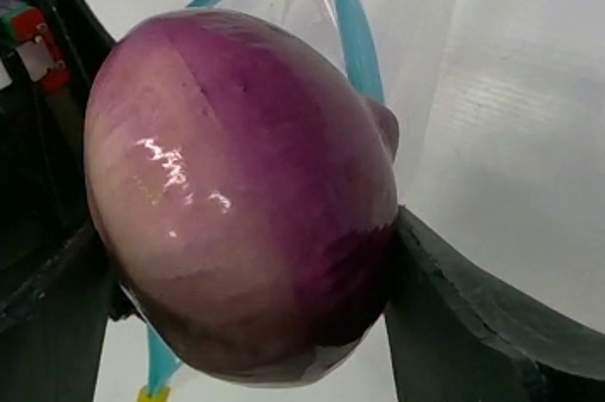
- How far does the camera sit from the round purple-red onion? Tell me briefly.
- The estimated depth of the round purple-red onion from the camera is 4.5 in.
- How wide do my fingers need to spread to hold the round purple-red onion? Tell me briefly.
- Edge to edge, the round purple-red onion spans 2.3 in.
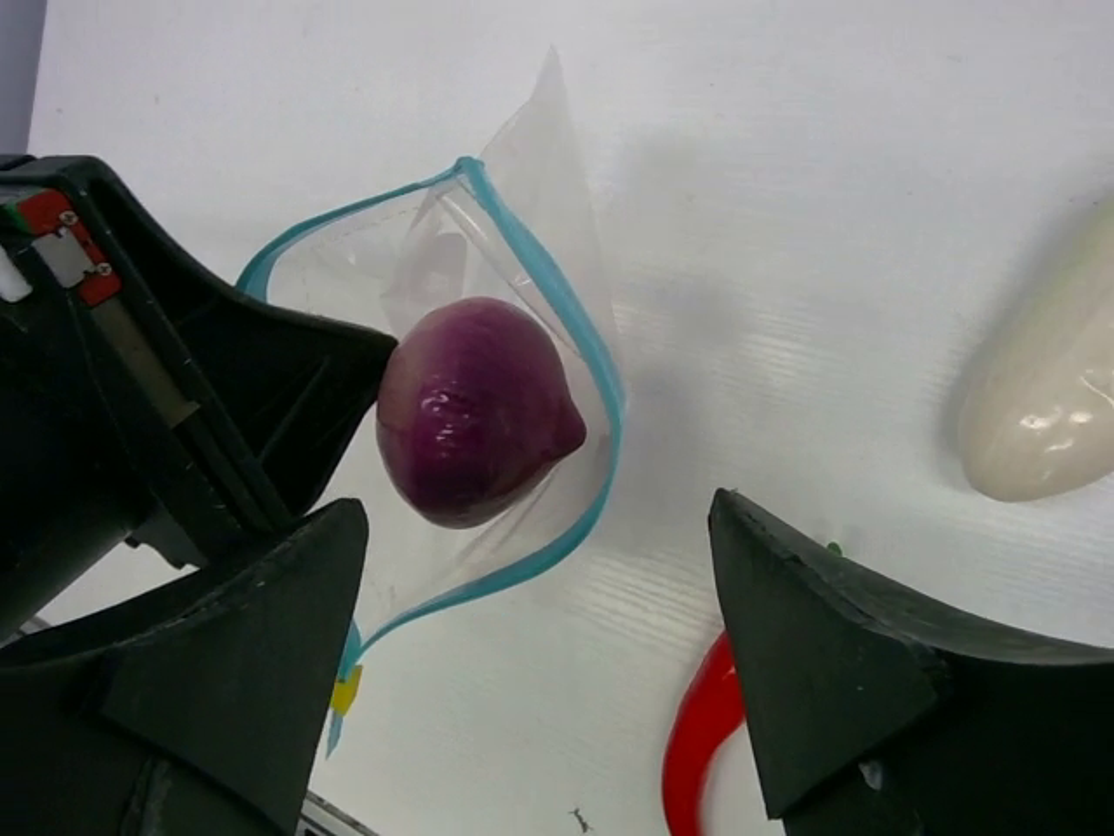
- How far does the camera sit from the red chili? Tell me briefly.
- The estimated depth of the red chili from the camera is 11.5 in.
